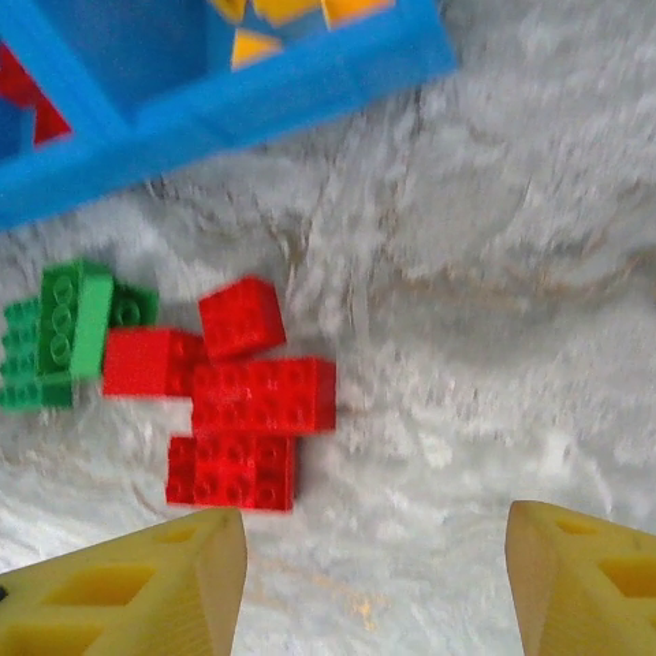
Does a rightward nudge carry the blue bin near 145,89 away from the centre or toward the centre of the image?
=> toward the centre
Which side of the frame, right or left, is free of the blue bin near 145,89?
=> right
